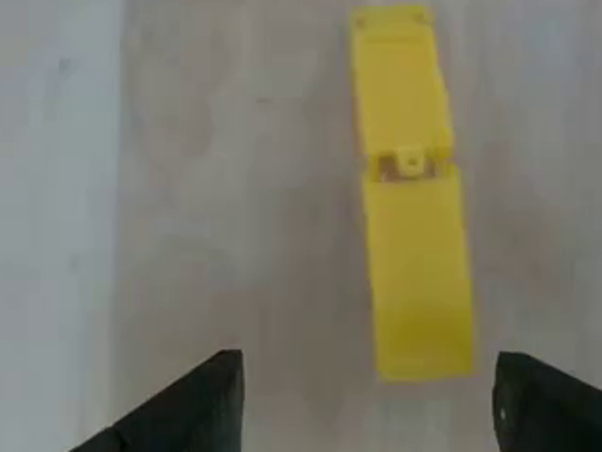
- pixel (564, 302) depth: 12.0 cm
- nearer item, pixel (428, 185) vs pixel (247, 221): pixel (428, 185)
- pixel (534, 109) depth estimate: 12.0 cm
